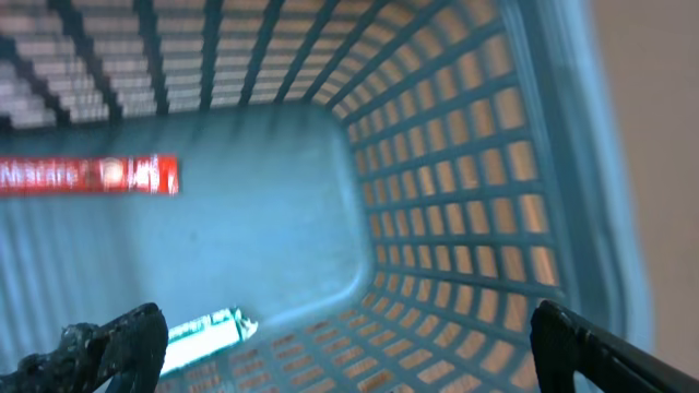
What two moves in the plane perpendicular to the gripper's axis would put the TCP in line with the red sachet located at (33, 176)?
left 25.1 cm; down 3.5 cm
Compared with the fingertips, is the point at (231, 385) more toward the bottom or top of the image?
bottom
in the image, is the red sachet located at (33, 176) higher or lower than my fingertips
higher
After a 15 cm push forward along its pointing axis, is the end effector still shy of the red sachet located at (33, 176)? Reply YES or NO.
YES
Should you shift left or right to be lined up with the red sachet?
left
